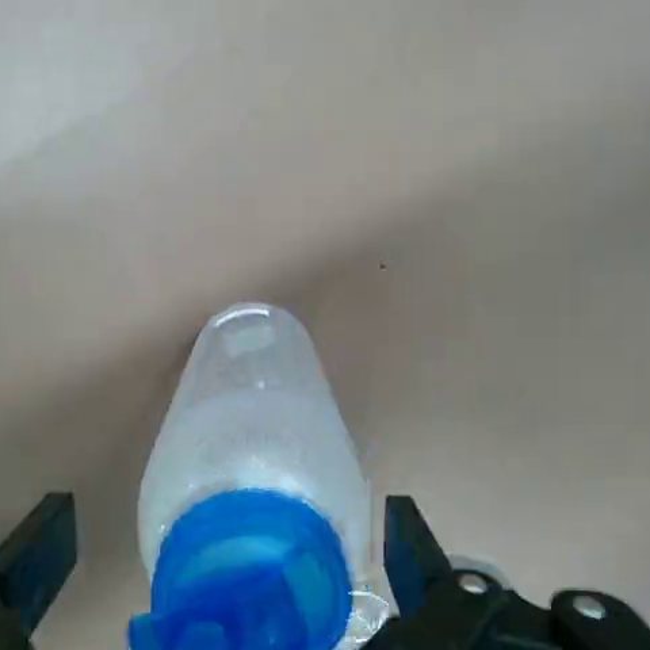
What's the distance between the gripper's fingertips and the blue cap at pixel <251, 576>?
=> 0.9 in
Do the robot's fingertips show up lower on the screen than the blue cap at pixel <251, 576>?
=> no
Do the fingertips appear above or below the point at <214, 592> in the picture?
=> above
